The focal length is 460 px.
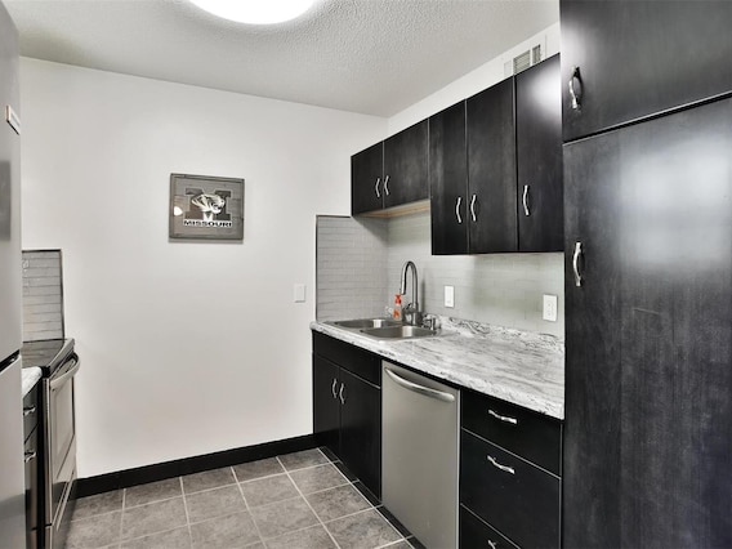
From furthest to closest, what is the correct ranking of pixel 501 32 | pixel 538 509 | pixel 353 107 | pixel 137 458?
1. pixel 353 107
2. pixel 137 458
3. pixel 501 32
4. pixel 538 509

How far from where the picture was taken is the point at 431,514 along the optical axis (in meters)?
2.02

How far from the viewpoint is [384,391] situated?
241 cm

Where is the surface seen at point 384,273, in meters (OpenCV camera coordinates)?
(0.15, -0.01, 3.63)

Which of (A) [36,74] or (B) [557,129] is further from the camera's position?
(A) [36,74]

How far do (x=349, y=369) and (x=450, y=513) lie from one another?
1.09m

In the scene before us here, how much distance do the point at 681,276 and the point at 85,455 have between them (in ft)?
10.3

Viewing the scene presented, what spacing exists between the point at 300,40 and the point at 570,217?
1.76 metres

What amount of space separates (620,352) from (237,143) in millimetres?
2728

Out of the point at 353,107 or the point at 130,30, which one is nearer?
the point at 130,30

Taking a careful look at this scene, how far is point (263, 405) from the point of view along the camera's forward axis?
3241 millimetres

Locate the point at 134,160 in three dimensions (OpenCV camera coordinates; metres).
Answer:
(-1.42, -0.70, 2.86)

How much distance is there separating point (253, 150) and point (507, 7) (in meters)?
1.85

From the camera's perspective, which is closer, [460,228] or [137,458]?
[460,228]

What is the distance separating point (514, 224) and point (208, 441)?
2415 mm

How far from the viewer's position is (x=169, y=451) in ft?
9.76

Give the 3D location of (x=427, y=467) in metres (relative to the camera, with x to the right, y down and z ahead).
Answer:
(0.28, 0.86, 2.04)

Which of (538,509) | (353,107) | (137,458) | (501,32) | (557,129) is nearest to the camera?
(538,509)

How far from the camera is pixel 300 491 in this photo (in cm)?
275

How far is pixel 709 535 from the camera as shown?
98 centimetres

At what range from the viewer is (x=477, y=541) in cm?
174

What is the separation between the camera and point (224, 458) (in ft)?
10.2

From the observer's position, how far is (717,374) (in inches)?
38.2
